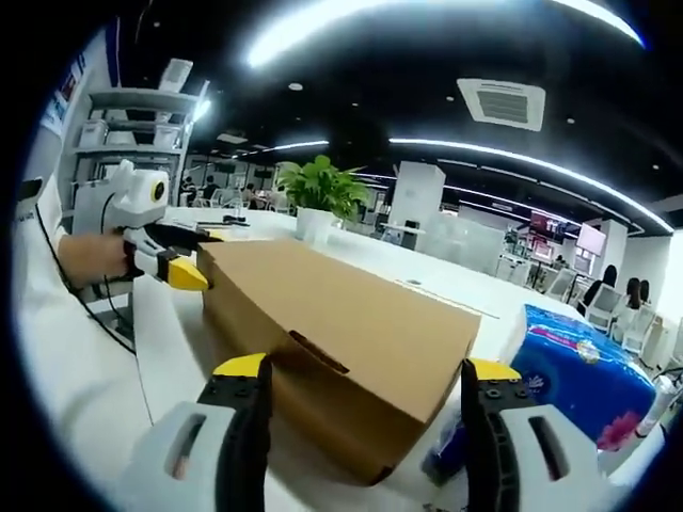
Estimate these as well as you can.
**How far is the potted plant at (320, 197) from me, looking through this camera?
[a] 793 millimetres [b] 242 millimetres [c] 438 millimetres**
a

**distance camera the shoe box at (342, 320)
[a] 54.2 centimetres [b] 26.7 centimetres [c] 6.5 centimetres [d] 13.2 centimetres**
d

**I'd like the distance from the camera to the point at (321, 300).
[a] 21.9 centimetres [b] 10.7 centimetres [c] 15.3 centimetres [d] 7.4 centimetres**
c

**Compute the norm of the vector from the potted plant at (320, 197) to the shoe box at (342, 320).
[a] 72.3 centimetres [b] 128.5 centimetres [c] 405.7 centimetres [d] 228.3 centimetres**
a

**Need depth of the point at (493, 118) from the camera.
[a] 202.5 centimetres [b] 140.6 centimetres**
a

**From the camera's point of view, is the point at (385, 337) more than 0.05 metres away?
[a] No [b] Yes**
b

